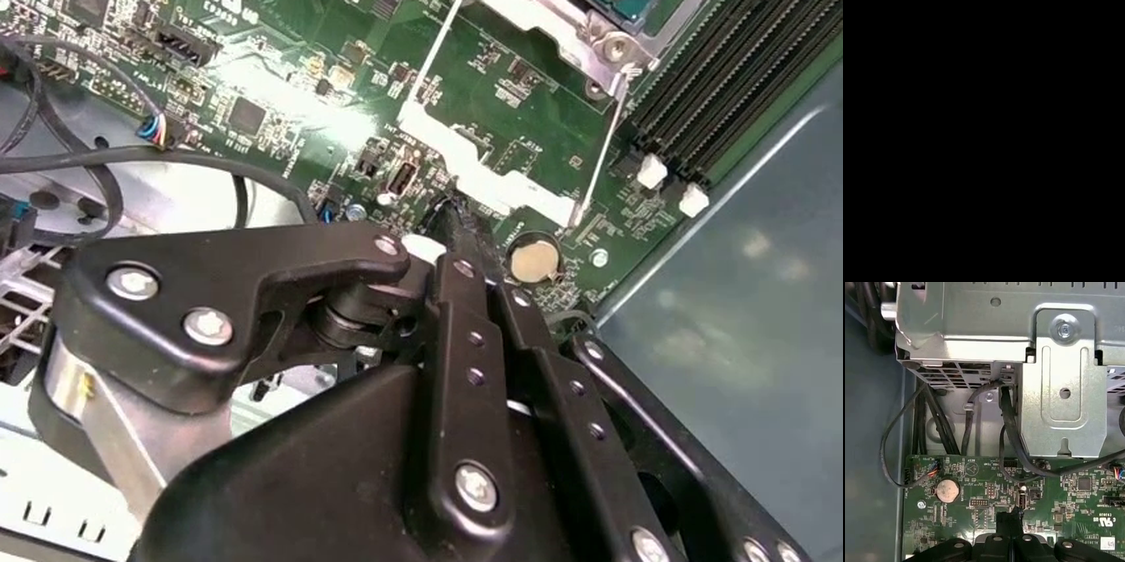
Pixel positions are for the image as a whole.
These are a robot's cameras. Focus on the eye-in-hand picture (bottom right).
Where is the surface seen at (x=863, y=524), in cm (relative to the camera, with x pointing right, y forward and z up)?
(-7.7, 14.8, -6.5)

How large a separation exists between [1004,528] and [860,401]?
0.115 metres

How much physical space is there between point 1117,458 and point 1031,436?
0.112 metres

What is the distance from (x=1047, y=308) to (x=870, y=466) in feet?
0.489

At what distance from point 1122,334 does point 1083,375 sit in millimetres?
34

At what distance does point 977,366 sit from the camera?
14.7 cm

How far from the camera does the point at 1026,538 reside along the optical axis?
0.361ft

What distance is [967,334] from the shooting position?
0.132 metres

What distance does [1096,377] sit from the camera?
0.128 m

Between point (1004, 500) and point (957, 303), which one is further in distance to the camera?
point (1004, 500)

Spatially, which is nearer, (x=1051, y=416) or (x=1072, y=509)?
(x=1051, y=416)

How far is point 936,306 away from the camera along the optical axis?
0.388ft

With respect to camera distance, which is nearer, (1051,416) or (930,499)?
(1051,416)

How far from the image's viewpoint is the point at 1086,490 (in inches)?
8.04

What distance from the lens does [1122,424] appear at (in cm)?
19.4

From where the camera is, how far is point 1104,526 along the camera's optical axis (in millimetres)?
202

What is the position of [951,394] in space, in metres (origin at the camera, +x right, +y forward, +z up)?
(-0.034, 0.231, 0.027)

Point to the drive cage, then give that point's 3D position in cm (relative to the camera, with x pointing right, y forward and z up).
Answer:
[1059, 387], at (4.2, 12.8, 1.9)
